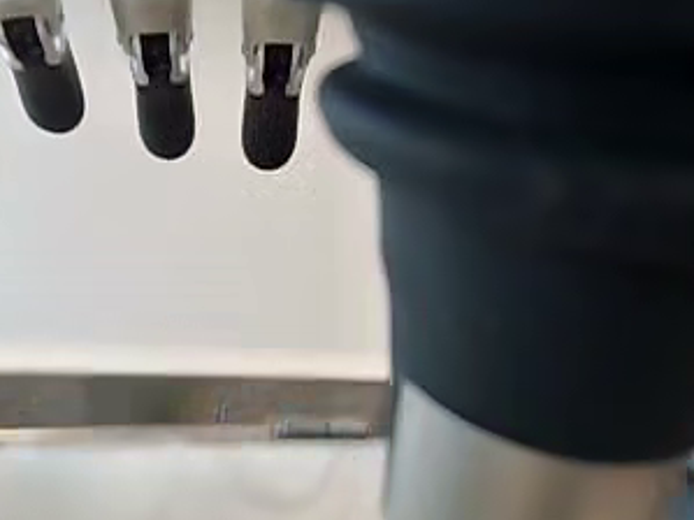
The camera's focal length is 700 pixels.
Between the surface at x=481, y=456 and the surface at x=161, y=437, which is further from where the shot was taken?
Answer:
surface at x=161, y=437
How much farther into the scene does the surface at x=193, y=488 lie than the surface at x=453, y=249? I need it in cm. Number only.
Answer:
4.1
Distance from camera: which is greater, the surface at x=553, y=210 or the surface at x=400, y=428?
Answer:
surface at x=400, y=428
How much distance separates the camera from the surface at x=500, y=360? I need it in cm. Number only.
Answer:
6.8
